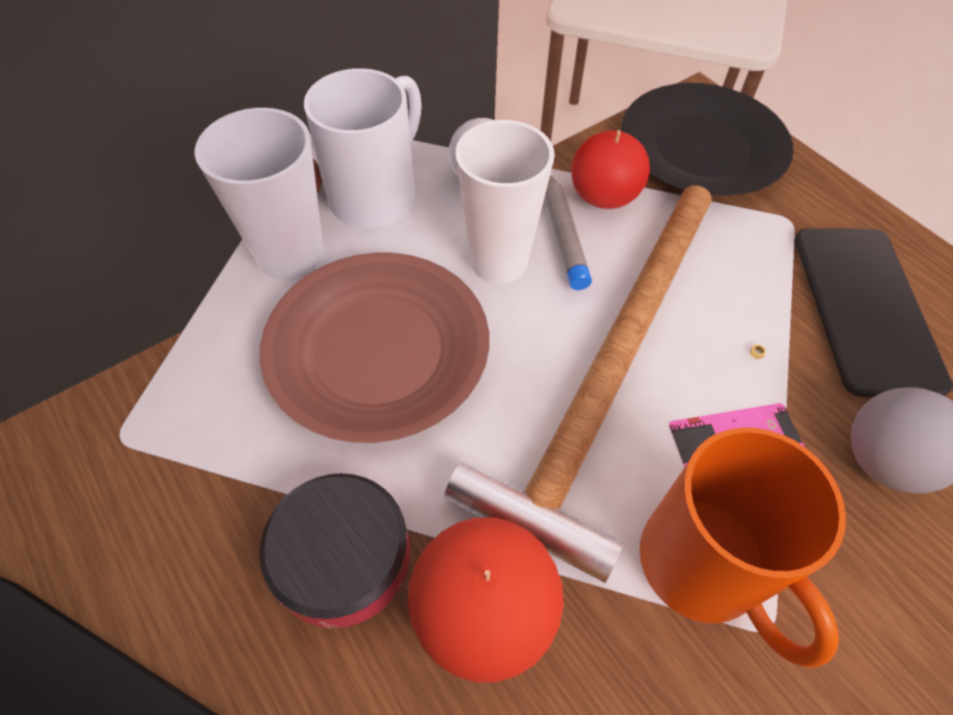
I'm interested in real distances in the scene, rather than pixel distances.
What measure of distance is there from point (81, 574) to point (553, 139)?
1594 millimetres

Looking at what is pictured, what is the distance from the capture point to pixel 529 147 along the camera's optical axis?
472mm

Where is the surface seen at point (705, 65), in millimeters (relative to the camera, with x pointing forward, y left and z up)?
(1940, -670, 852)

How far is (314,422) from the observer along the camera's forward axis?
445 mm

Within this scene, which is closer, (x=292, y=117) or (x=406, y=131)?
(x=292, y=117)

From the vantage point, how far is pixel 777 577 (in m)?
0.30

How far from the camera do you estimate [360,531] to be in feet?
1.26

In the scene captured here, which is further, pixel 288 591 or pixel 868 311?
pixel 868 311

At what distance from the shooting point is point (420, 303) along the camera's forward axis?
20.11 inches

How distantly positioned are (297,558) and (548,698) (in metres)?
0.16

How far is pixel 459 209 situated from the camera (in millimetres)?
573

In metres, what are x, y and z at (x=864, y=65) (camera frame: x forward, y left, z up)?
(1.946, -1.135, 0.854)

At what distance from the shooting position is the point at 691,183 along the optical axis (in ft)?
1.88

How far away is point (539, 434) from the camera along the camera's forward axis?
0.46 metres

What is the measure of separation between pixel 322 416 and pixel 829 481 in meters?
0.30

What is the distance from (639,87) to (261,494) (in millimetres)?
1784

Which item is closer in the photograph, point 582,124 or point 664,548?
point 664,548
